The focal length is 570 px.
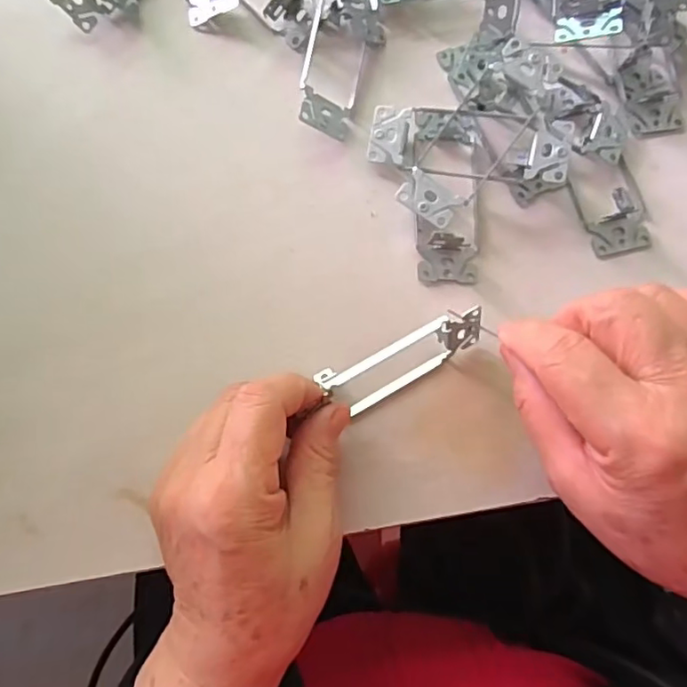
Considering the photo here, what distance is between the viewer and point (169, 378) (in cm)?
30.7

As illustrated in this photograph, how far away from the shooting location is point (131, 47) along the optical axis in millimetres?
328

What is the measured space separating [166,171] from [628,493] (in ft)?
0.906

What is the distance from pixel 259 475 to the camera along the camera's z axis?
0.232 metres

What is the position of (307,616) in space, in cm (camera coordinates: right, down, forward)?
(-1.6, 11.3, 24.5)

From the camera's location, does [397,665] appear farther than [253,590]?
Yes

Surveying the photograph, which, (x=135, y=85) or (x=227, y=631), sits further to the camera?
(x=135, y=85)

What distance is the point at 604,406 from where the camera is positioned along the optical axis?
0.228 meters

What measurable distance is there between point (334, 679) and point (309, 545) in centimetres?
16.5

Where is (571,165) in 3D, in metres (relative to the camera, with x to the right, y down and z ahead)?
(0.132, -0.105, 0.344)

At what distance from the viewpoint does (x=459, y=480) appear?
0.309 metres

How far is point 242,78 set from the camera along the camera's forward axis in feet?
1.101

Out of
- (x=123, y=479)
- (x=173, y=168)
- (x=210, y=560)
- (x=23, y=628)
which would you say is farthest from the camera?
(x=23, y=628)

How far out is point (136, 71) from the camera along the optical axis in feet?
1.067

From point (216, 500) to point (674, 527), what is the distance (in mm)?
172

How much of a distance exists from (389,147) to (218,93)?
11.0 cm

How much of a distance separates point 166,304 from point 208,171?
83 millimetres

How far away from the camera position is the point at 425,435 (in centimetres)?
31.2

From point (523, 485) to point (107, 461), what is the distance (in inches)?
8.46

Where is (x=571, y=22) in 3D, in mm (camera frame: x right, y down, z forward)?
(128, -182, 328)

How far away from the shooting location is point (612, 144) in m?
0.337

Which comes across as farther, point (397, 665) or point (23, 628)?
point (23, 628)

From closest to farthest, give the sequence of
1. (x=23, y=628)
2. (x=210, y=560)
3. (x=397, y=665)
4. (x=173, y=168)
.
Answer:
(x=210, y=560) → (x=173, y=168) → (x=397, y=665) → (x=23, y=628)
